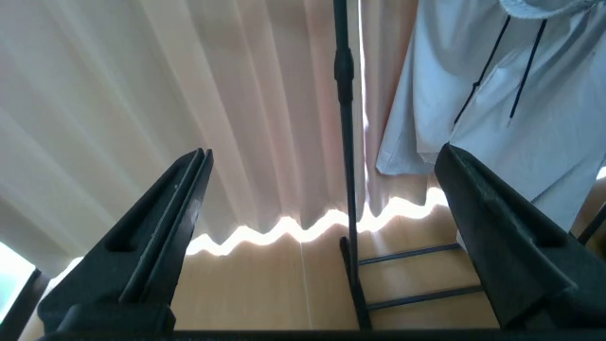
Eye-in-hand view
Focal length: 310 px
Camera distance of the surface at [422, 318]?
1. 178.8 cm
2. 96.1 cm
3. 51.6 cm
2

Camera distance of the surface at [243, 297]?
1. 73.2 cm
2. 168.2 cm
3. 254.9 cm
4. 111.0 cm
4

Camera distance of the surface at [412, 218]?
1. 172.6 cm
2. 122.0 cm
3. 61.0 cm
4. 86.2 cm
2

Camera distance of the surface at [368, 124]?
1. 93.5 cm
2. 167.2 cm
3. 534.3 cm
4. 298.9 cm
1

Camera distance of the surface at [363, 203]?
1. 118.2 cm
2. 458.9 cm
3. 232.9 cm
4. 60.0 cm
1

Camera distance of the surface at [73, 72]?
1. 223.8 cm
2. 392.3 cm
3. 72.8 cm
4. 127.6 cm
3

